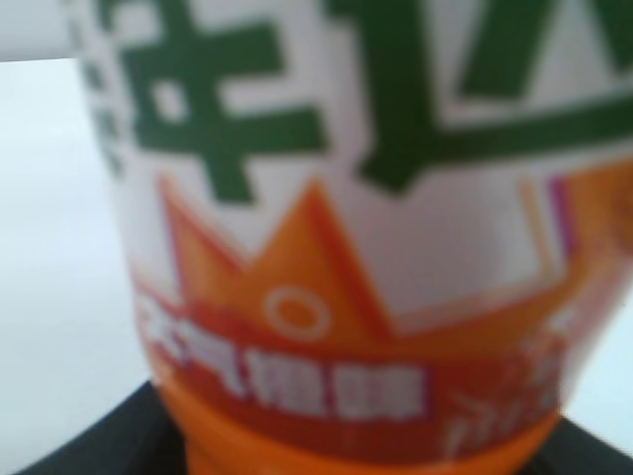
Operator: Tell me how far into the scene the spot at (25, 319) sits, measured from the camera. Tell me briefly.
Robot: 19.3 centimetres.
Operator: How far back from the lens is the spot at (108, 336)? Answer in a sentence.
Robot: I'd estimate 18.6 centimetres.
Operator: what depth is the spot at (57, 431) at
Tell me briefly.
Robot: Roughly 15.4 centimetres from the viewpoint.
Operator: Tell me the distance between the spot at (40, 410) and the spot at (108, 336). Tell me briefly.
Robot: Somewhere around 3.3 centimetres.
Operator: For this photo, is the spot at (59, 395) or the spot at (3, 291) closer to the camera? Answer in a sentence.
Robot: It's the spot at (59, 395).
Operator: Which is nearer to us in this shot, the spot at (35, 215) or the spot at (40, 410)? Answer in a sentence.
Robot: The spot at (40, 410) sits closer.
